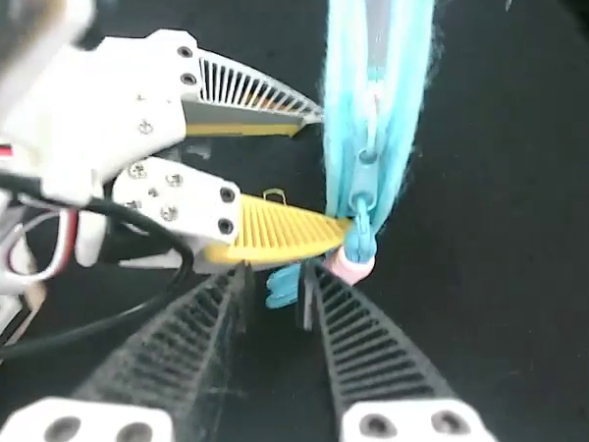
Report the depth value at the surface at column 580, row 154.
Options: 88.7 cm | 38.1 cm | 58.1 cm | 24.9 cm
38.1 cm
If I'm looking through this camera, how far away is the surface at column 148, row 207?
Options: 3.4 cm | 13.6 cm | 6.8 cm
13.6 cm
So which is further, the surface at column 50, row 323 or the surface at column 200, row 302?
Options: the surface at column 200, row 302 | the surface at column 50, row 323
the surface at column 50, row 323
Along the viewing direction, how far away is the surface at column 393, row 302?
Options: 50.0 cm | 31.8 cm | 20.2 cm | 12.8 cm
31.8 cm
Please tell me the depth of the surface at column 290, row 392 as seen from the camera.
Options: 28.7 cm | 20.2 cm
28.7 cm
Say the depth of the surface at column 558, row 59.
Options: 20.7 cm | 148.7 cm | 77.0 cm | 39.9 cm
39.9 cm
